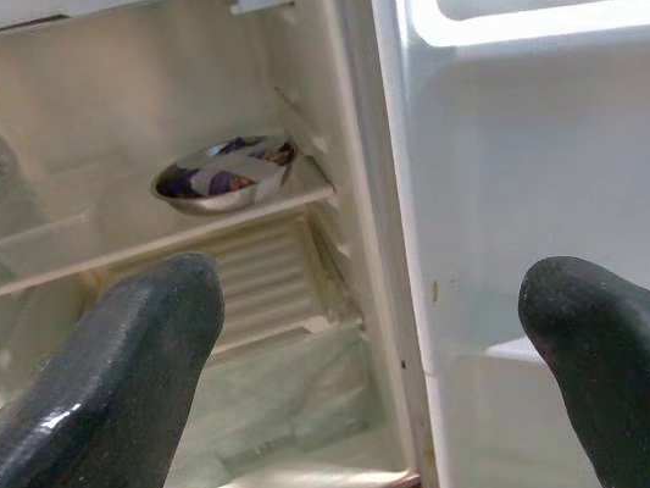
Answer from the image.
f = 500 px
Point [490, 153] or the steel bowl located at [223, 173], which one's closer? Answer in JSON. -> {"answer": "point [490, 153]"}
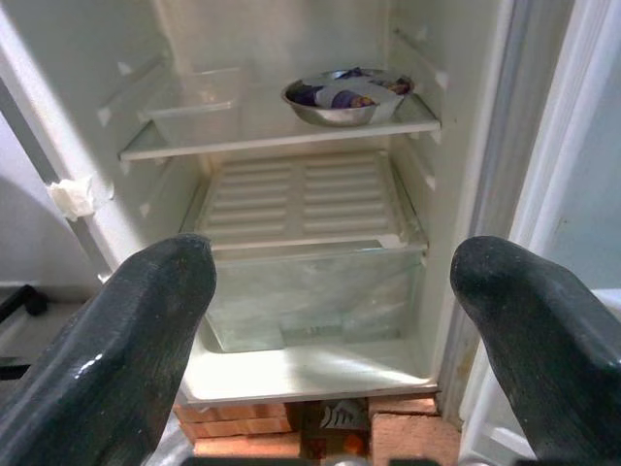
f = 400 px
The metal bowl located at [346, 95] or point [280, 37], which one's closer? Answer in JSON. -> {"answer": "metal bowl located at [346, 95]"}
